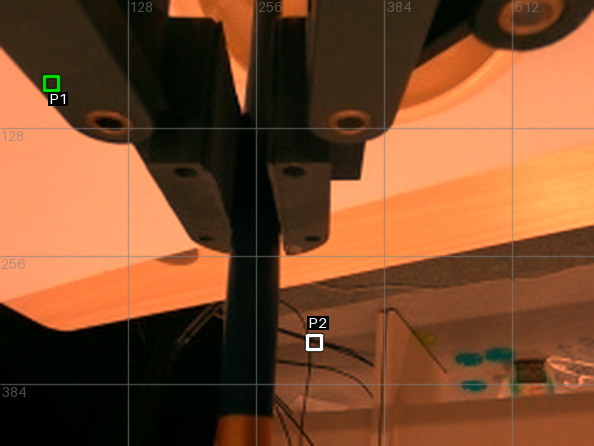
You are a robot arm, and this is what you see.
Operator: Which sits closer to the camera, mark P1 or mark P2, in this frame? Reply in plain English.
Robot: Mark P1 is nearer the lens.
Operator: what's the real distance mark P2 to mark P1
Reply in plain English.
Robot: My estimate is 208.8 centimeters.
